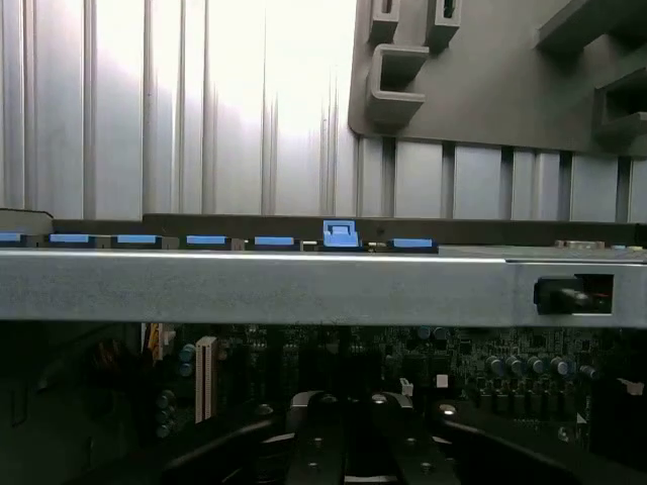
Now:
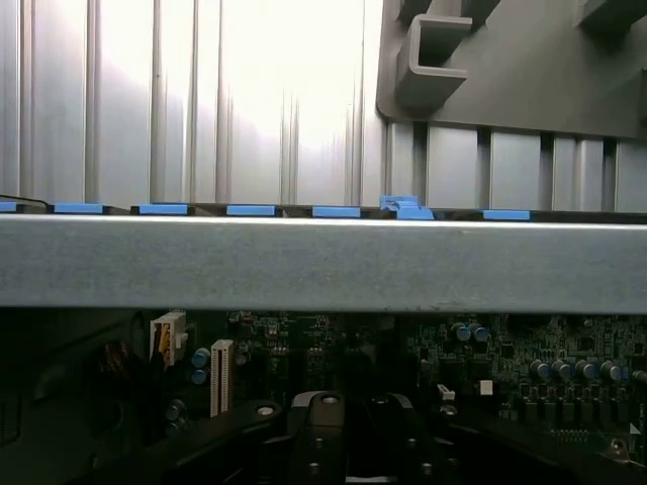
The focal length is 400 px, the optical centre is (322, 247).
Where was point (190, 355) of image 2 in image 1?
[178, 350]
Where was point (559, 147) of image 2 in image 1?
[519, 159]
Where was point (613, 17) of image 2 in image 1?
[565, 41]
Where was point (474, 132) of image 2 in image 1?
[439, 146]
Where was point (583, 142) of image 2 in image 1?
[541, 155]
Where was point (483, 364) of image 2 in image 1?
[443, 359]
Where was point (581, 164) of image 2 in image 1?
[539, 174]
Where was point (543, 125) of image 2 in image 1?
[502, 141]
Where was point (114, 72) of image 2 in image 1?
[108, 92]
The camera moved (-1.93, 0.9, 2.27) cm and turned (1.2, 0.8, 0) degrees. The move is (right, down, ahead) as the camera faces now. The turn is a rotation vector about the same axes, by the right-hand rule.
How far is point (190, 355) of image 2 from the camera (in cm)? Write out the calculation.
In image 1: (178, 350)
Lens distortion: small
Without the rotation = (178, 350) rotated by (-1.2, -0.8, 0) degrees = (171, 360)
Disparity in x = 171 - 190 = -19 px
Pixels from centre = 171 - 322 = -151 px
Depth = (focal length × move right - pixels from centre × move ahead) / disparity = (400 × (-1.93) - (-151) × 2.27) / (-19) = (-772 - (-342.77)) / (-19) = -429.23 / (-19) = 22.6 cm
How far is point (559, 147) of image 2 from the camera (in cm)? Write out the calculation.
In image 1: (519, 159)
Lens distortion: small
Without the rotation = (519, 159) rotated by (-1.2, -0.8, 0) degrees = (511, 168)
Disparity in x = 511 - 559 = -48 px
Pixels from centre = 511 - 322 = 189 px
Depth = (focal length × move right - pixels from centre × move ahead) / disparity = (400 × (-1.93) - 189 × 2.27) / (-48) = (-772 - 429.03) / (-48) = -1201.03 / (-48) = 25.0 cm
